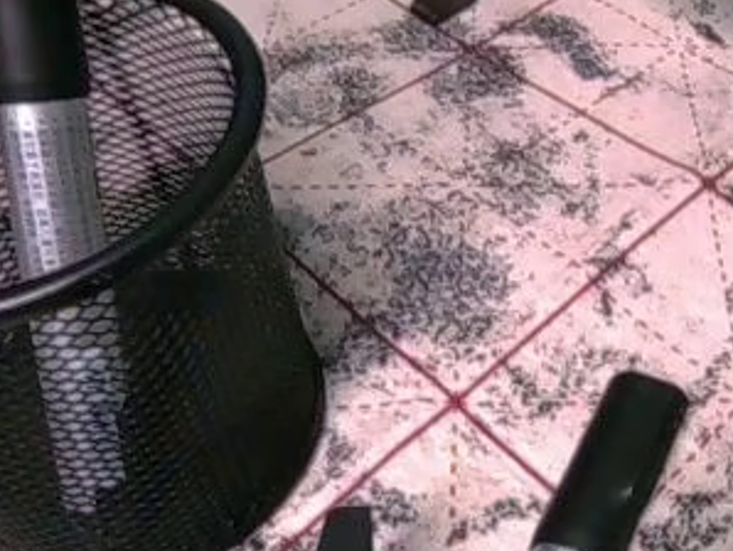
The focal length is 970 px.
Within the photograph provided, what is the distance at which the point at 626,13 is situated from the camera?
1.069ft

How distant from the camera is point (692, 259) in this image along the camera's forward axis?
25.3cm

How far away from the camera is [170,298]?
6.50 inches

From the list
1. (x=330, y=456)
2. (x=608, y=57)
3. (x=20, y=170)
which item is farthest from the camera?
(x=608, y=57)

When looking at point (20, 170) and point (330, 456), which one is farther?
point (330, 456)

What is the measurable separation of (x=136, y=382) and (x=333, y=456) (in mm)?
70

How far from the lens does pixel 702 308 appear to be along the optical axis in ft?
0.79

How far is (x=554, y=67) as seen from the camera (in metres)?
0.31

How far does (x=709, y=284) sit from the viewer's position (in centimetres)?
24.7

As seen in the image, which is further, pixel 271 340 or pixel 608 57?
pixel 608 57

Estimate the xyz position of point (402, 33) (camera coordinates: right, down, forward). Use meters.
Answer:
(0.013, -0.083, 0.331)

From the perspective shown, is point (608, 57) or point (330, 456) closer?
point (330, 456)

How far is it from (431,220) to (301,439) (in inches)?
3.03

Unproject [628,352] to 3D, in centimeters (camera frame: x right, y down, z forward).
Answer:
(6.6, 2.0, 23.7)

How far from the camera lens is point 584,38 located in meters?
0.32

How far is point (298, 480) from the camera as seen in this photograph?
0.23 m

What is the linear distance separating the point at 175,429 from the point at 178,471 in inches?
0.51

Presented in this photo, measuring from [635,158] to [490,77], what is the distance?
5.9 centimetres

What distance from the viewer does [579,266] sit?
256 millimetres

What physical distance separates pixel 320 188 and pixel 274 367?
0.09 m

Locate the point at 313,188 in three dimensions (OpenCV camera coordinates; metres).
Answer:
(-0.015, -0.026, 0.287)

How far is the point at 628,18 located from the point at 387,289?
0.464 feet

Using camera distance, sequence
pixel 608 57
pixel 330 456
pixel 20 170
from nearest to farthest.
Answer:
pixel 20 170 < pixel 330 456 < pixel 608 57
